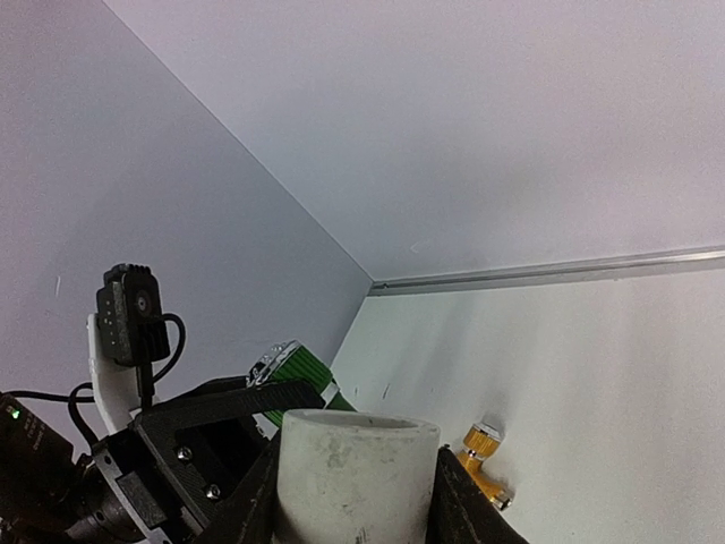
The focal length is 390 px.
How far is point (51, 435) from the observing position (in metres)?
0.17

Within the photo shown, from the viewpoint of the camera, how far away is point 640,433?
29.6 centimetres

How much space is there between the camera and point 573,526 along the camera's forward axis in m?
0.28

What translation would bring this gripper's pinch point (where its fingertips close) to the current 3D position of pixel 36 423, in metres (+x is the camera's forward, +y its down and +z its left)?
(0.071, 0.038, 0.190)

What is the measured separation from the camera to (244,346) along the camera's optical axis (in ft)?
2.03

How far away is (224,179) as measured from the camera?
619mm

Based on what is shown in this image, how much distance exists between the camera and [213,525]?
0.06 metres

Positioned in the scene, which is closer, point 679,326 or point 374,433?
point 374,433

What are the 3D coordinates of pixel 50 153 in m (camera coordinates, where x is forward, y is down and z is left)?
(0.422, -0.169, 0.433)

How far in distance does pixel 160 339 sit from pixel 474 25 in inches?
15.17

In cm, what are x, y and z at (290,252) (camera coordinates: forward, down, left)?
(69.7, -3.6, 11.5)

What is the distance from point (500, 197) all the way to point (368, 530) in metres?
0.49

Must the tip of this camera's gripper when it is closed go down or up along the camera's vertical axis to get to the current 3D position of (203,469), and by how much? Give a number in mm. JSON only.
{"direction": "down", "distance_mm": 35}

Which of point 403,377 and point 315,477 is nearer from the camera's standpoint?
point 315,477

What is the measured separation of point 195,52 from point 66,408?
0.55 meters

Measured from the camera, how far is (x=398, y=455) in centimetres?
6.8

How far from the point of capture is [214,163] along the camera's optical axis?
0.61m

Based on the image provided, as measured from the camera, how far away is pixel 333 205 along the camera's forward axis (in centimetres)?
67.8

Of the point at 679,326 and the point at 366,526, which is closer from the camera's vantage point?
the point at 366,526

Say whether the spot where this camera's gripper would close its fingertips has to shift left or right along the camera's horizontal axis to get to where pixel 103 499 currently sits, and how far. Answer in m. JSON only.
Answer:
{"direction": "left", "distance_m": 0.141}

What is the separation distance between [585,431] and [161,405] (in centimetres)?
39.8

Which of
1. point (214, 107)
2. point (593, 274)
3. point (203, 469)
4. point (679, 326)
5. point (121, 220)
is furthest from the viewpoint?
point (214, 107)

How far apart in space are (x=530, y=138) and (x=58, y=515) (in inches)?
21.30

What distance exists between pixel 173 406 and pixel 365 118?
1.444 feet

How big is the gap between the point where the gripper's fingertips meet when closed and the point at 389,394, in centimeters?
49.4

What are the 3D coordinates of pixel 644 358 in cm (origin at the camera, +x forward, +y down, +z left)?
(34.2, 9.5, -32.0)

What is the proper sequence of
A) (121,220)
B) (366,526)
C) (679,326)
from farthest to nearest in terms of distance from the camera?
(121,220), (679,326), (366,526)
